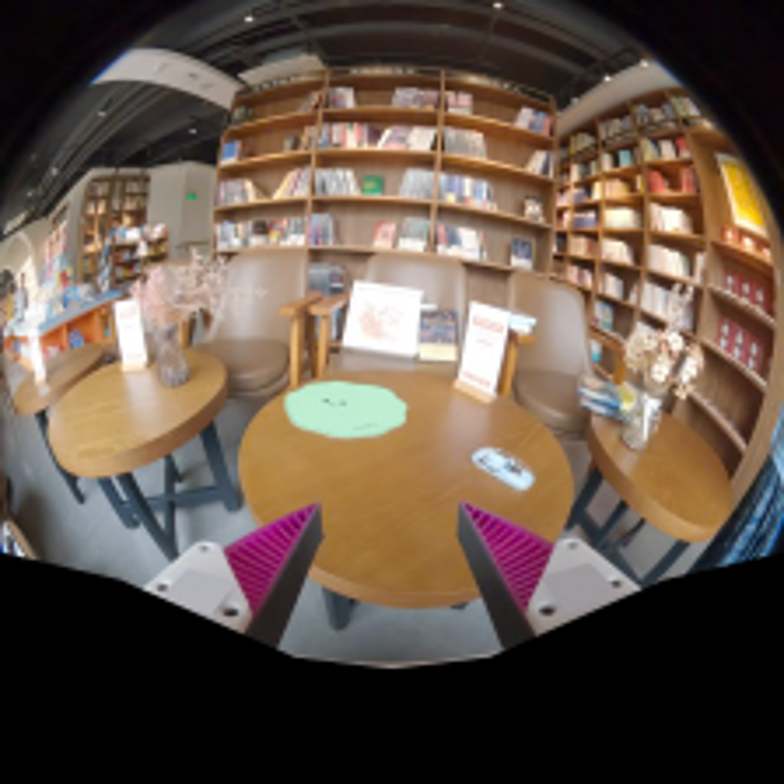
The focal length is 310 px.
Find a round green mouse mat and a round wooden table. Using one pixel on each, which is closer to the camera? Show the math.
Round green mouse mat: at (344, 411), depth: about 61.2 cm
Round wooden table: at (393, 498), depth: about 41.4 cm
Comparison: 41.4 < 61.2
Closer to the camera: round wooden table
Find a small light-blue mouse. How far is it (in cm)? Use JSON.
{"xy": [505, 467], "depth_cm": 46.9}
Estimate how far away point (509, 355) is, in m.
1.010
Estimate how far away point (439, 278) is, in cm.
126.6
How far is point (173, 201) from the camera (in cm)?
389.7
